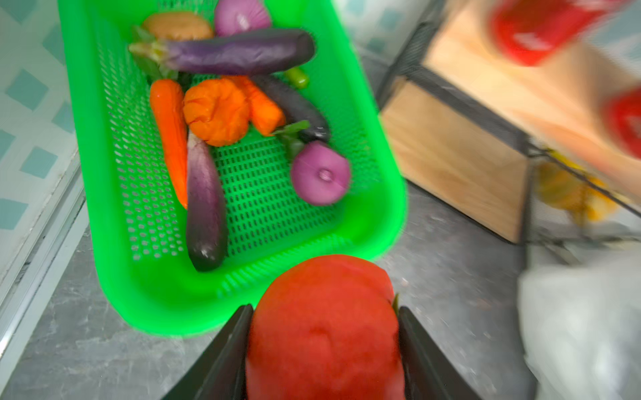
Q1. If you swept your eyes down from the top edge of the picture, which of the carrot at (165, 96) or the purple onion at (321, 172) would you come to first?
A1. the carrot

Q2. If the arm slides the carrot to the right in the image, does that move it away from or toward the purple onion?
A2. toward

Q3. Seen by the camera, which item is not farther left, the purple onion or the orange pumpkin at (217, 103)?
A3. the purple onion

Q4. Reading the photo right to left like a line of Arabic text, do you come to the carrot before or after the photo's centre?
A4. after

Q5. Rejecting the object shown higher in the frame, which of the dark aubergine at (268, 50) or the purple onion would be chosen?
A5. the purple onion

